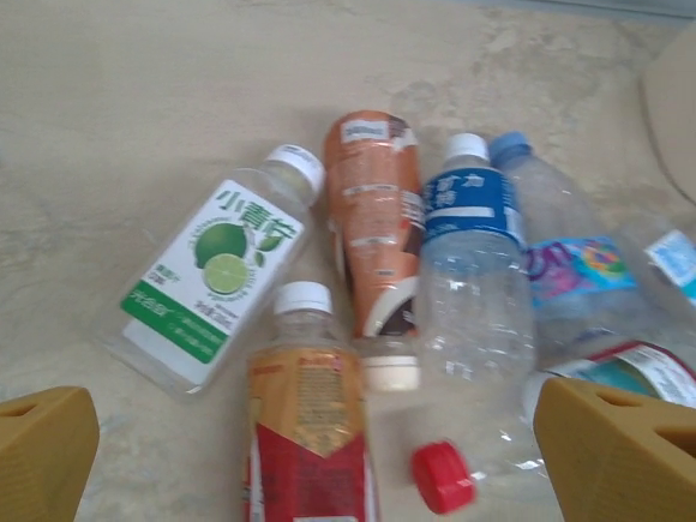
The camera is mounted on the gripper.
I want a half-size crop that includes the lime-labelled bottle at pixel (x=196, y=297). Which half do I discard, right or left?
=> right
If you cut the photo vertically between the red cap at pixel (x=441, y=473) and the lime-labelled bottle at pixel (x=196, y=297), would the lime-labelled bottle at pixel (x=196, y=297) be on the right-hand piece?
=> no
